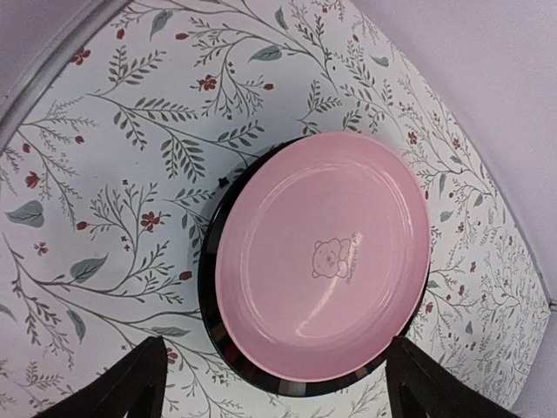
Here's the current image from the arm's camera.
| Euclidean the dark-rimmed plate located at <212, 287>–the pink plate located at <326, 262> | 4.0 in |
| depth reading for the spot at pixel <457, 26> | 9.3 in |
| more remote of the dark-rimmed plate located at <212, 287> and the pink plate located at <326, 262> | the pink plate |
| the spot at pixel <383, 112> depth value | 11.1 in |
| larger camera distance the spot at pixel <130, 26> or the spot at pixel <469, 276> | the spot at pixel <469, 276> |
